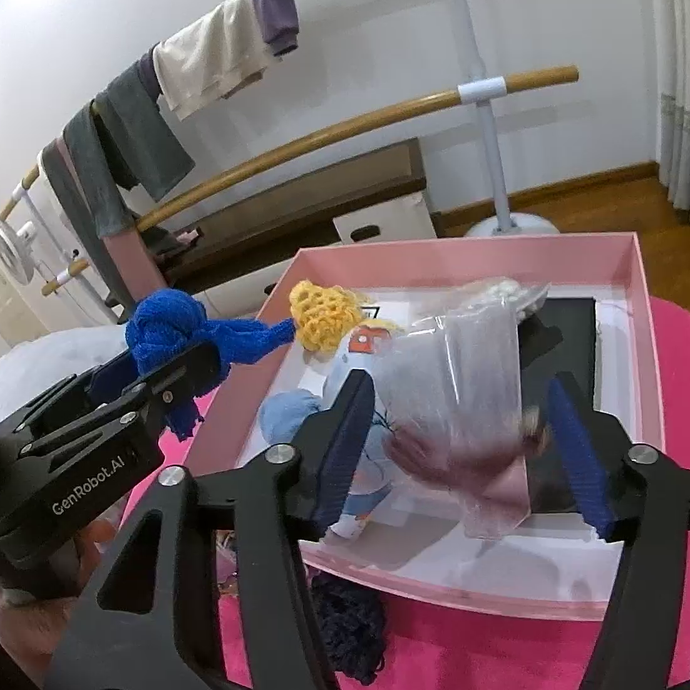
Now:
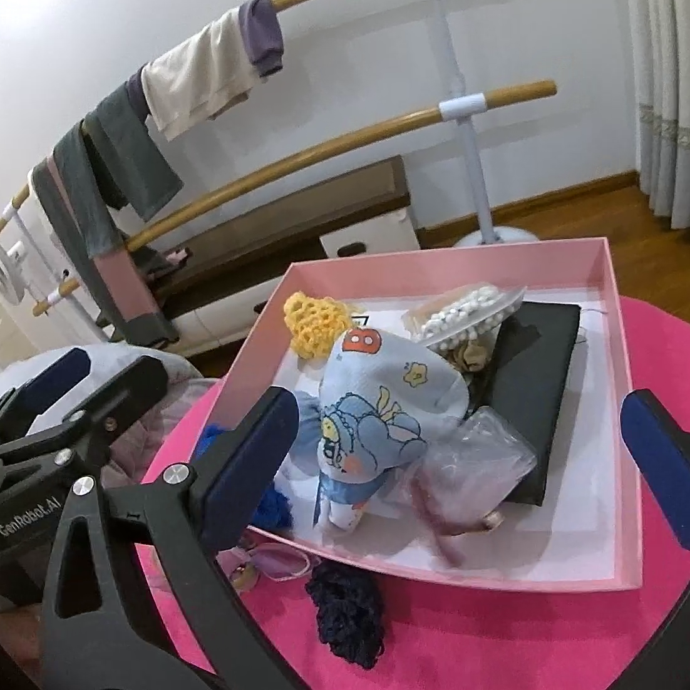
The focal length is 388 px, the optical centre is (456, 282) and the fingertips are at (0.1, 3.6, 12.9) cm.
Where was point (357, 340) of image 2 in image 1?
[365, 341]
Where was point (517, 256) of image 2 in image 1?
[541, 249]
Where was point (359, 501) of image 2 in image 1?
[363, 512]
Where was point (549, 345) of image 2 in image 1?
[569, 346]
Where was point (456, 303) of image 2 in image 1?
[475, 299]
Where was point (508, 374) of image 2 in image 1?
[529, 378]
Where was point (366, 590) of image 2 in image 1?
[369, 604]
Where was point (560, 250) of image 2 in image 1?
[586, 244]
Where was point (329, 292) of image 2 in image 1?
[339, 280]
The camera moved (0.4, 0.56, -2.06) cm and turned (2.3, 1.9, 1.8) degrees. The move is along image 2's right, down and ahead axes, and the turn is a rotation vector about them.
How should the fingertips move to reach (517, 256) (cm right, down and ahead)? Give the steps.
Match in image 1: (541, 249)
Lens distortion: small
Corrected for the turn = (541, 249) rotated by (-2.3, -1.9, -1.8) degrees = (527, 262)
Shift in x = 527 - 517 = 10 px
Pixels from centre = 527 - 456 = 71 px
Depth = (focal length * move right - pixels from centre * move ahead) / shift = (388 * 0.4 - 71 * (-2.06)) / 10 = (155.2 - (-146.26)) / 10 = 301.46 / 10 = 30.1 cm
Right of the camera = (x - centre x) * depth / focal length = (517 - 456) * 30.1 / 388 = 4.7 cm
Down from the camera = (y - centre y) * depth / focal length = (256 - 282) * 30.1 / 388 = -2.0 cm
Offset = (right, down, depth) - fingertips = (4.7, -2.0, 30.1) - (0.1, 3.6, 12.9) = (4.6, -5.6, 17.2) cm
Would the fingertips close on that exact spot? no
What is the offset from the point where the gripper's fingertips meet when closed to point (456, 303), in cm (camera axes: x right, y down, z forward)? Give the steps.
Match in image 1: (475, 299)
Lens distortion: small
Corrected for the turn = (475, 299) rotated by (-2.3, -1.9, -1.8) degrees = (463, 314)
Shift in y = 314 - 303 = 11 px
Pixels from centre = 314 - 282 = 32 px
Depth = (focal length * move down - pixels from centre * move ahead) / shift = (388 * 0.56 - 32 * (-2.06)) / 11 = (217.28 - (-65.92)) / 11 = 283.2 / 11 = 25.7 cm
Right of the camera = (x - centre x) * depth / focal length = (456 - 456) * 25.7 / 388 = 0.0 cm
Down from the camera = (y - centre y) * depth / focal length = (303 - 282) * 25.7 / 388 = 1.4 cm
Offset = (right, down, depth) - fingertips = (0.0, 1.4, 25.7) - (0.1, 3.6, 12.9) = (-0.1, -2.2, 12.8) cm
Would the fingertips close on that exact spot? no
